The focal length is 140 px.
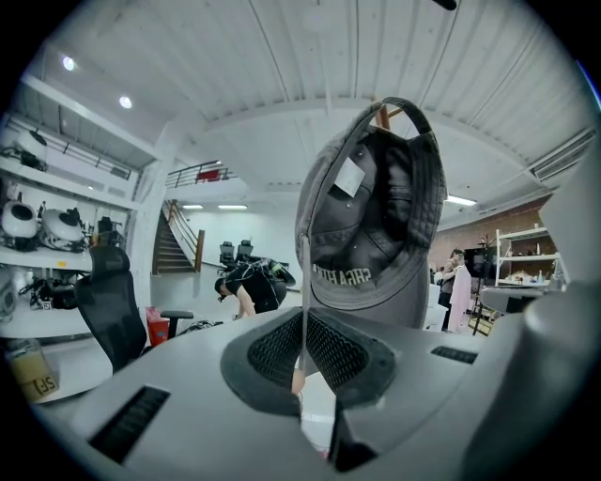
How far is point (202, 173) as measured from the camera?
13.524ft

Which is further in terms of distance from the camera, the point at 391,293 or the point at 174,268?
the point at 174,268

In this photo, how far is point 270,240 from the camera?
4395 mm

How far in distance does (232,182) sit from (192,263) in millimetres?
2749

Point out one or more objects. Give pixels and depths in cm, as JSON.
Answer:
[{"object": "cap", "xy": [376, 217], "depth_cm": 14.8}]

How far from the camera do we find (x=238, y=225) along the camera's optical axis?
4553 millimetres

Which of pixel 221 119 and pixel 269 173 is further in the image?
pixel 269 173

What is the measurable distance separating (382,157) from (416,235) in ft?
0.317

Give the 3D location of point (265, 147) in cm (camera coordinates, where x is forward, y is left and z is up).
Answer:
(200.6, 59.7, 149.1)

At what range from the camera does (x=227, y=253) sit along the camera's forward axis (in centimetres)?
419.6

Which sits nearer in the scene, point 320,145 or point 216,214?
point 320,145

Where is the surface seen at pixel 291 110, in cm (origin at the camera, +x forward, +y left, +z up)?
(116.0, 11.2, 133.5)

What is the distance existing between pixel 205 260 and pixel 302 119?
5.390 metres

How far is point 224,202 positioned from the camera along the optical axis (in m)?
4.589

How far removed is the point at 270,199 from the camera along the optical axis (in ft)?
13.169

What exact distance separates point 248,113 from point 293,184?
2.036 meters

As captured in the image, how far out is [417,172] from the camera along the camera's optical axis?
0.128 meters

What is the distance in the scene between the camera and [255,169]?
2711 millimetres
